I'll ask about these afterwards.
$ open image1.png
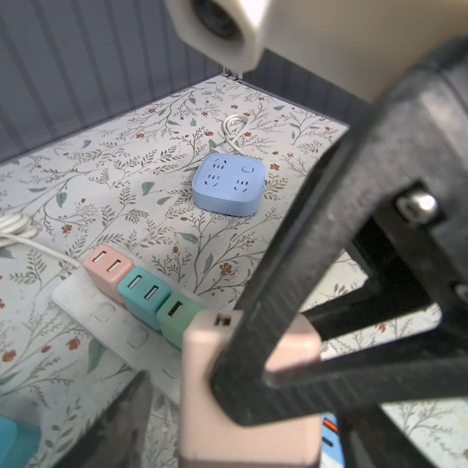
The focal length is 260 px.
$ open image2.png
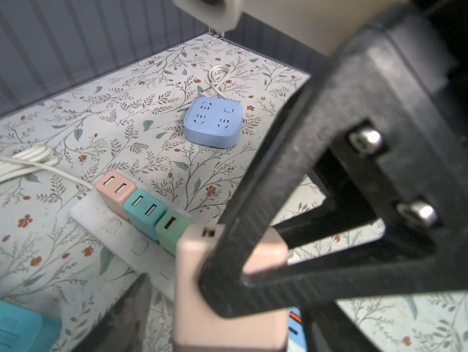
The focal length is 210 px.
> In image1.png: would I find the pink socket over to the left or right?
left
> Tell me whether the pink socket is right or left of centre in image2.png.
left
